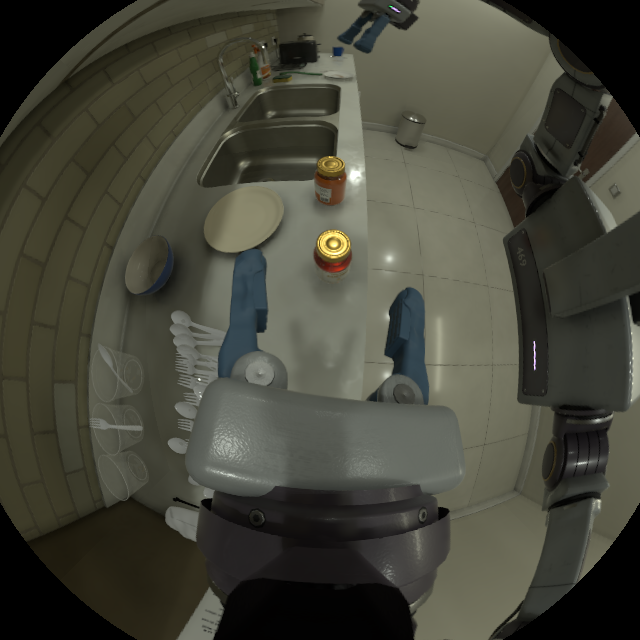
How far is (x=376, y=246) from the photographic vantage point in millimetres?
1436

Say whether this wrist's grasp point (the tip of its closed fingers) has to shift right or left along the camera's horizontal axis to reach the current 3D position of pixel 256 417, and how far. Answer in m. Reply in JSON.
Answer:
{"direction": "left", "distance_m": 0.021}

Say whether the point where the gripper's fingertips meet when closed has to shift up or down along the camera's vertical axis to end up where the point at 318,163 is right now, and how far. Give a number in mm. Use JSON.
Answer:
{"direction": "up", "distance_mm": 301}

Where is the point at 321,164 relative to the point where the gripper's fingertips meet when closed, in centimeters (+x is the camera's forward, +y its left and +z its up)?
(25.8, 0.4, 29.9)

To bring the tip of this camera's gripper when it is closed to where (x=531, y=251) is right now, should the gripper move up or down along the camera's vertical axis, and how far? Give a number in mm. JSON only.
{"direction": "up", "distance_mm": 86}

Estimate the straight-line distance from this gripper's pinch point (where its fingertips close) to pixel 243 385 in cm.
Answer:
8.6

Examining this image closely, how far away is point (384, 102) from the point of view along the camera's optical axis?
1368mm

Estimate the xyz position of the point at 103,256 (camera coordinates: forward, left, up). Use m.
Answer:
(0.336, 0.521, 0.153)

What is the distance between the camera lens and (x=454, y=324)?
1316 millimetres

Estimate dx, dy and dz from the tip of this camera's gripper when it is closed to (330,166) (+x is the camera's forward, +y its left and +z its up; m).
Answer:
(0.256, -0.014, 0.291)

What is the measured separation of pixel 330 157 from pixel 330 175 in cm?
5.4

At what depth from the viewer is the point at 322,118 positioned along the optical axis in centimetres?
57.3

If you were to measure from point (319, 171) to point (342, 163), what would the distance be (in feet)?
0.17

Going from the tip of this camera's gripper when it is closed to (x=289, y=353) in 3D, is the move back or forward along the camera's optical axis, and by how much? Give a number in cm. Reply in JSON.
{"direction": "forward", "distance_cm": 28.9}

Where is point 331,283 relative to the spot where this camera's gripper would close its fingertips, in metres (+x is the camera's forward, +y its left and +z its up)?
(0.315, -0.016, 0.052)

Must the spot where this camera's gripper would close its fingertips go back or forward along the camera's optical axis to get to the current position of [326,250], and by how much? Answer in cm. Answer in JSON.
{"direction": "forward", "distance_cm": 22.3}

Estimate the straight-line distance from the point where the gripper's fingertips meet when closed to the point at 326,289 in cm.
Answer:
31.5

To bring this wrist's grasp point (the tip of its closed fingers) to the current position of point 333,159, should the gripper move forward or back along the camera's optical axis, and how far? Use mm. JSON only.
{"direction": "forward", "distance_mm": 262}

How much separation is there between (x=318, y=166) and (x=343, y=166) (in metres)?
0.05

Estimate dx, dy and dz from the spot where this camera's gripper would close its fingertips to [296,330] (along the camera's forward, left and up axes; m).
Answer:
(0.298, 0.052, -0.041)
